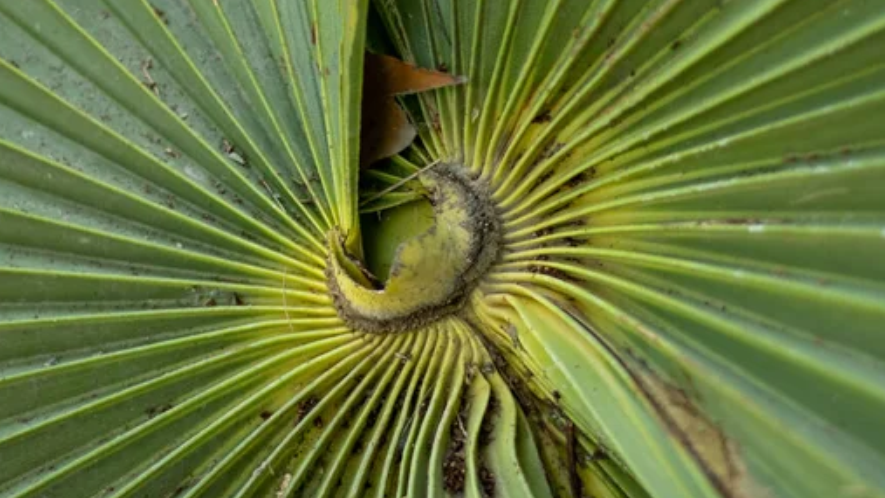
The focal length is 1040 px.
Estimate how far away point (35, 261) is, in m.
0.276
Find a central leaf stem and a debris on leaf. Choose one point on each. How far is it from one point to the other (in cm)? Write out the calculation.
Central leaf stem: at (423, 261), depth ≈ 26.9 cm
Debris on leaf: at (386, 109), depth ≈ 27.6 cm
Offset in the image plane ≈ 4.1 cm
Depth offset = 27.6 - 26.9 = 0.7 cm
Total distance = √(offset in the image plane² + depth offset²) = √(4.1² + 0.7²) = 4.2 cm
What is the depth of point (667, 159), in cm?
24.0
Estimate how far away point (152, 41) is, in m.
0.275
